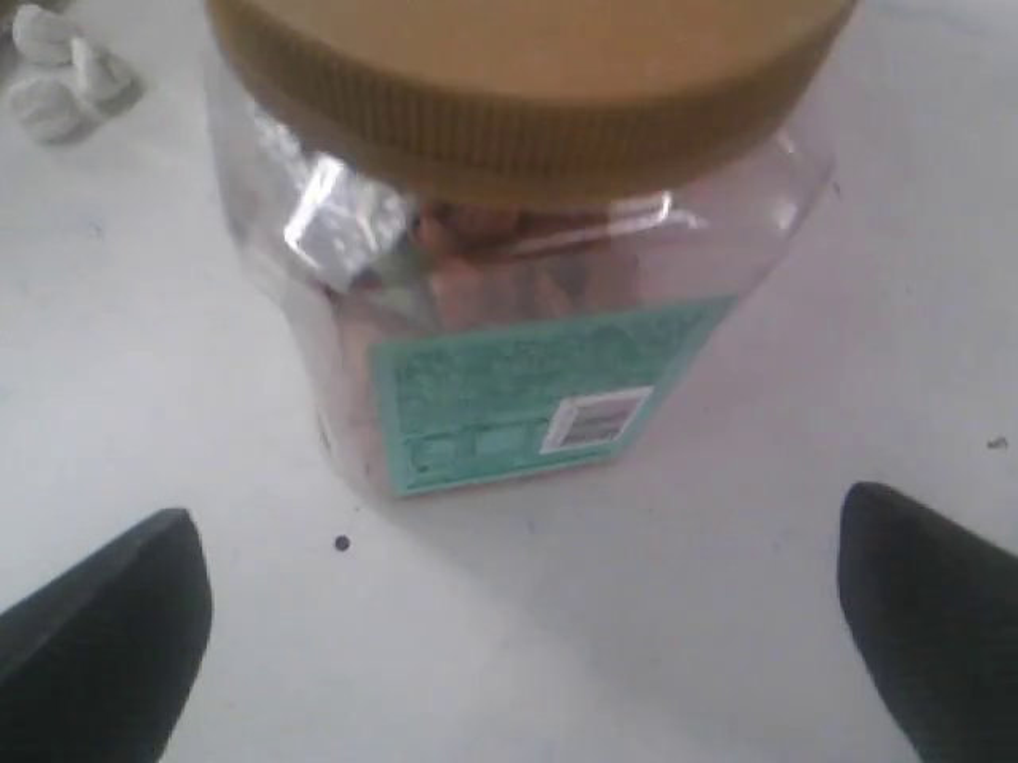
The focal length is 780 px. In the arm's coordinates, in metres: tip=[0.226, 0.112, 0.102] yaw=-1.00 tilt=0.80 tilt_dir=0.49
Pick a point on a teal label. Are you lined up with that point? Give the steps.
Teal label: at (528, 398)
Going straight down, the gripper lands at: (473, 632)
Gap right in the image: about 0.003 m
Gap up in the image: about 0.035 m
Image right, in the arm's axes = (cos(yaw), sin(yaw)) = (cos(-1.00), sin(-1.00)) = (0.540, -0.841)
Image up, in the arm's axes = (-sin(yaw), cos(yaw)) = (0.841, 0.540)
Move = gap right * image right + gap up * image up = 0.003 * (0.540, -0.841) + 0.035 * (0.841, 0.540) = (0.031, 0.016) m
Target = tip + move = (0.226, 0.112) + (0.031, 0.016) = (0.257, 0.128) m
Length of the move = sqrt(0.031^2 + 0.016^2) = 0.035 m
Lined up (within 0.02 m)? 0.035 >= 0.02, so no
